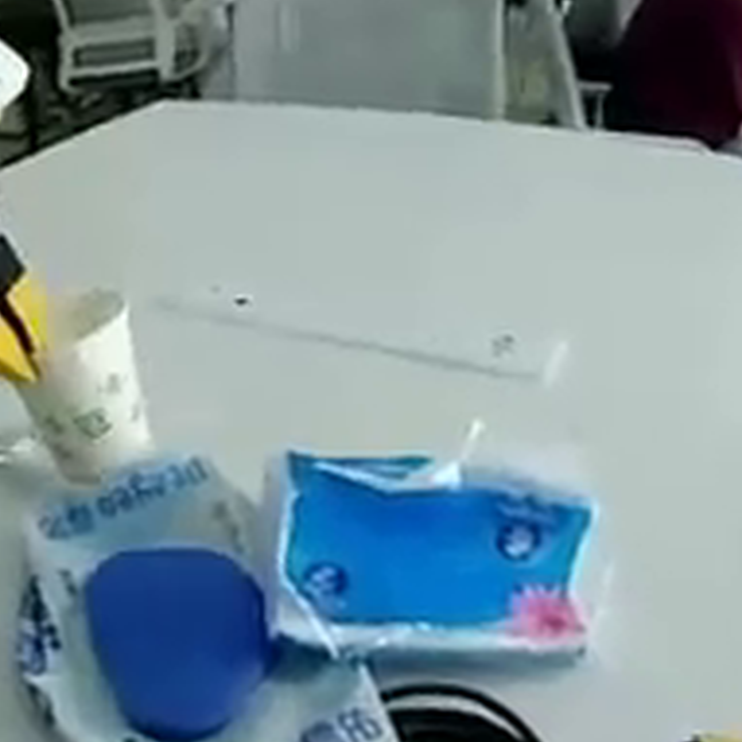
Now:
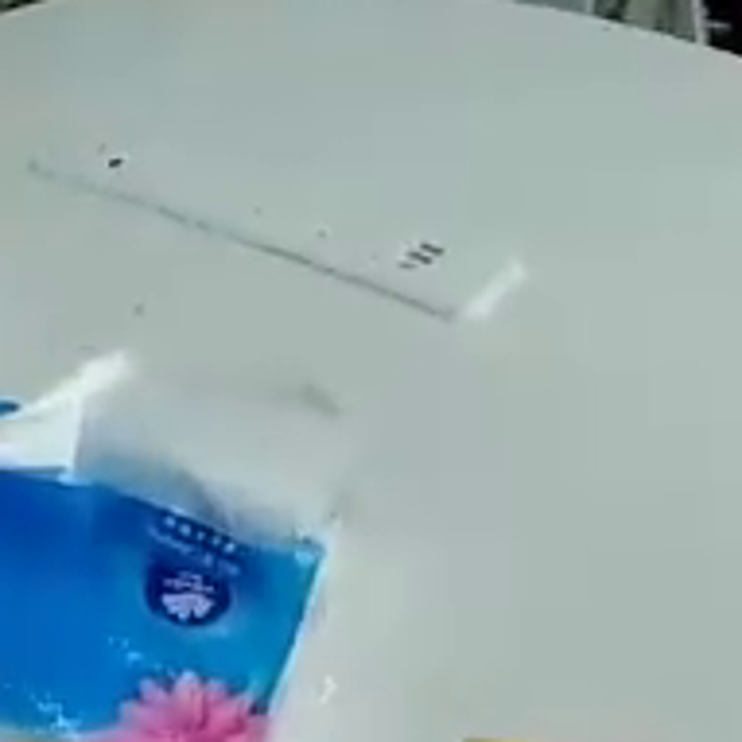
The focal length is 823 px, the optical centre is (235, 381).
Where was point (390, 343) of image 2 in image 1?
[508, 400]
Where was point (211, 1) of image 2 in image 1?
[205, 141]
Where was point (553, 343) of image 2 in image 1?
[601, 384]
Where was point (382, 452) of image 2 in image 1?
[538, 463]
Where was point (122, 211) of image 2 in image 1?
[269, 336]
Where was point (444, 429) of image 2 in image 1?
[565, 444]
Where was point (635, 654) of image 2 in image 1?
[714, 536]
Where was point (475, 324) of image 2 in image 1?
[553, 389]
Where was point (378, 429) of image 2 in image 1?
[529, 451]
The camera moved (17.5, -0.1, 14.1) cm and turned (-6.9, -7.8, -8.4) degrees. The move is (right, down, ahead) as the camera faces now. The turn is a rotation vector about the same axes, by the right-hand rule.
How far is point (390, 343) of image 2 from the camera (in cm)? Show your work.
In image 1: (508, 400)
Lens distortion: too large to triangulate
Estimated depth ≈ 32.9 cm
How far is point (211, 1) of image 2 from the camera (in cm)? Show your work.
In image 1: (205, 141)
Lens distortion: too large to triangulate
Estimated depth ≈ 86.1 cm
